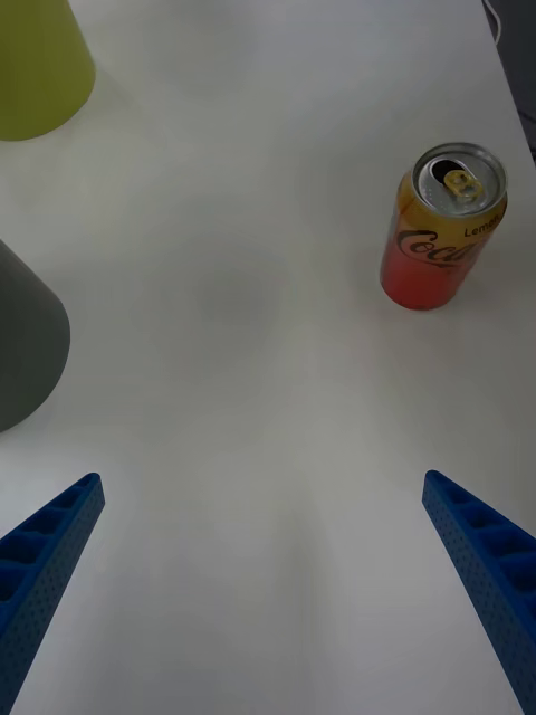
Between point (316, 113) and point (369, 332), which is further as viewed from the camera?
point (316, 113)

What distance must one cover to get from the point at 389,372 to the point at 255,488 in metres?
0.139

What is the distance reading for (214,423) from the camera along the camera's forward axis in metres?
0.357

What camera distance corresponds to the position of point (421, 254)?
28.5cm

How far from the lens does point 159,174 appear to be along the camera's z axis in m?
0.449

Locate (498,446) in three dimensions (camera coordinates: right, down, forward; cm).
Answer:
(17.0, 6.3, 31.8)

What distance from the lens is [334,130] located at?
1.428 ft

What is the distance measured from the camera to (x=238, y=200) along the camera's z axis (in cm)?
42.4

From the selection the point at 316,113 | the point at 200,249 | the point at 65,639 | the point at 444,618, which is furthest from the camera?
the point at 316,113

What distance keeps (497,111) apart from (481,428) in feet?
1.012

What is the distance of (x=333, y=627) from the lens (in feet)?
0.977

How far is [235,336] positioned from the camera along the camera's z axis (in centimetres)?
37.9

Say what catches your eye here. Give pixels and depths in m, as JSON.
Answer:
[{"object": "white table", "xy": [257, 368], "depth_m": 0.366}, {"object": "can", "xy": [444, 230], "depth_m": 0.259}]

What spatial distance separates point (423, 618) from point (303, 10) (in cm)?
61.1

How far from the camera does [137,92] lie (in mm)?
491

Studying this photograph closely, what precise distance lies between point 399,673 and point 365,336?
23.6cm

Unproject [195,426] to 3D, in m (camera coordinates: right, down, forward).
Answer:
(-0.057, 0.054, 0.359)

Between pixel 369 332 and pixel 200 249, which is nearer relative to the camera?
pixel 369 332
